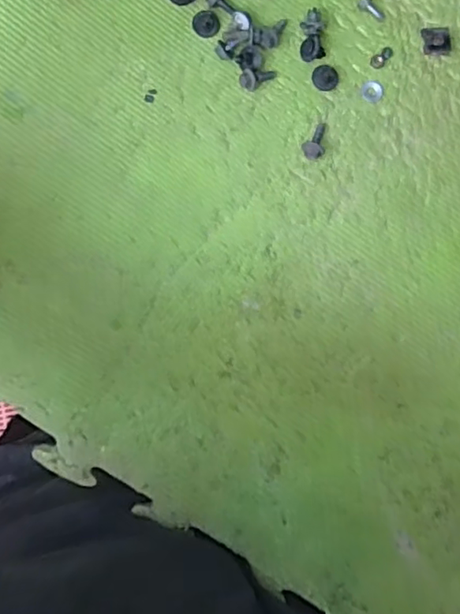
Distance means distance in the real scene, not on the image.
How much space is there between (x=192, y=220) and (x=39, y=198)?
0.105 metres

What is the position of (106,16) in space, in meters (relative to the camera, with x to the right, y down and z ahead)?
(-0.087, -0.202, 0.378)

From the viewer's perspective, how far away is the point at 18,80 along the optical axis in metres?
0.378

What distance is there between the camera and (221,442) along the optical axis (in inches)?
16.68

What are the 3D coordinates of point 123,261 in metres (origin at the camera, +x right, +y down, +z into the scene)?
(-0.073, -0.033, 0.402)

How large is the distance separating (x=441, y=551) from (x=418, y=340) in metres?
0.148

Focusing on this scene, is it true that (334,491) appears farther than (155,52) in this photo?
Yes

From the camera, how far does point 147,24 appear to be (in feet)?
1.253

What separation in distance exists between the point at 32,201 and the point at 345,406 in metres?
0.259

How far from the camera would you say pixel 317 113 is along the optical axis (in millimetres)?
396

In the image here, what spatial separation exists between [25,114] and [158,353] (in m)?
0.187

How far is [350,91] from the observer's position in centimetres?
39.6

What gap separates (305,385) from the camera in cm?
41.5

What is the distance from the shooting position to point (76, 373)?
41.4 centimetres

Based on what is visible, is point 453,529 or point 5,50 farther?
point 453,529

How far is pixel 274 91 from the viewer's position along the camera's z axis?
15.49 inches

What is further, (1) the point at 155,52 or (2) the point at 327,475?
(2) the point at 327,475

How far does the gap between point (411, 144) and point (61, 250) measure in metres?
0.261

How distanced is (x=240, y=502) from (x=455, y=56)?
1.188 ft

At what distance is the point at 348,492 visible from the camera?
1.399ft

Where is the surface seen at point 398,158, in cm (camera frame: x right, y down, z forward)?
(12.3, -10.9, 39.9)
